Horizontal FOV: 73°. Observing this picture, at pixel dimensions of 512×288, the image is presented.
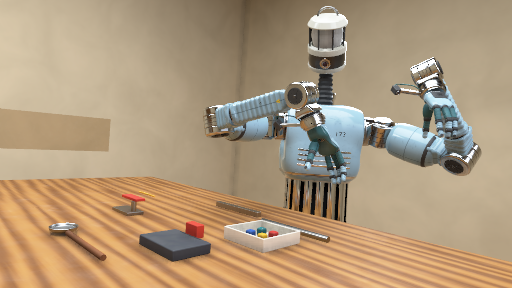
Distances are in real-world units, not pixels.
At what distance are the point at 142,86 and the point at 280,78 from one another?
1307mm

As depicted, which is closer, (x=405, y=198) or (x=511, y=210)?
(x=511, y=210)

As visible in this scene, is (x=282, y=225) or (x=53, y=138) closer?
(x=282, y=225)

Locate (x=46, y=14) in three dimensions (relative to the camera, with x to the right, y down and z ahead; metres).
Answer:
(-1.493, -0.923, 2.448)

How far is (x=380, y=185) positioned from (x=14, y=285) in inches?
99.24

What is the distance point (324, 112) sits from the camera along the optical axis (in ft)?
4.033

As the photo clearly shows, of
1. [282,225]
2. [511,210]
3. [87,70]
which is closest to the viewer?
[282,225]

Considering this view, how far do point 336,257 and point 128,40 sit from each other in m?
2.725

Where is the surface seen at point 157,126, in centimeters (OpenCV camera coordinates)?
(-89.4, -15.9, 311.9)

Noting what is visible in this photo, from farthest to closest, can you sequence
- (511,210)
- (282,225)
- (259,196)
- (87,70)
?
(259,196), (87,70), (511,210), (282,225)

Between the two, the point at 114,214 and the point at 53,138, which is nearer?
the point at 114,214

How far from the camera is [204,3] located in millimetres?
3416

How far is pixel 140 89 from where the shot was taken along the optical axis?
2.984 metres

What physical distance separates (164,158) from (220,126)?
230.2 centimetres

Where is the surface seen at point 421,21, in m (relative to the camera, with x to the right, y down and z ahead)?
(1.200, -0.888, 2.492)

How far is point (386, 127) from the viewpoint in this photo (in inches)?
48.55

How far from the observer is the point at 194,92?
3387mm

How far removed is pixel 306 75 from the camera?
318.7cm

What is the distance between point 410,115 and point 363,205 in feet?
2.568

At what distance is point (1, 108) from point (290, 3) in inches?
100.96

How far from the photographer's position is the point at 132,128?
295.1 centimetres

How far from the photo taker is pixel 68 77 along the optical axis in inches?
101.27

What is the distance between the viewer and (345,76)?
114.29 inches
